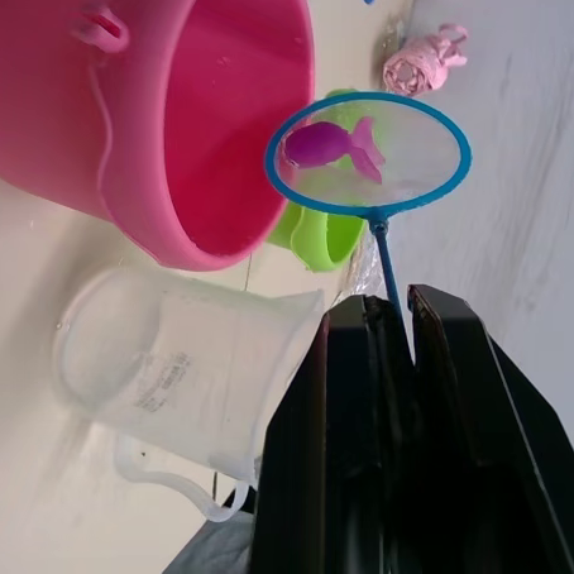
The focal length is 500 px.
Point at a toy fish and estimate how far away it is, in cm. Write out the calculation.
Pixel: (320, 143)
Opposite edges: (292, 133), (378, 150)
Size in the image = √((378 − 292)² + (150 − 133)²) = 88 px
True size ≈ 3.4 cm
Depth = focal length × true size ÷ size in the image = 500 × 3.4 ÷ 88 = 19.3 cm
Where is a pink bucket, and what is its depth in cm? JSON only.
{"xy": [132, 106], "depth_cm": 13.2}
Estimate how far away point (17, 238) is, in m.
0.211
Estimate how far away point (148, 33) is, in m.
0.129
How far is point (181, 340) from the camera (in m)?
0.257
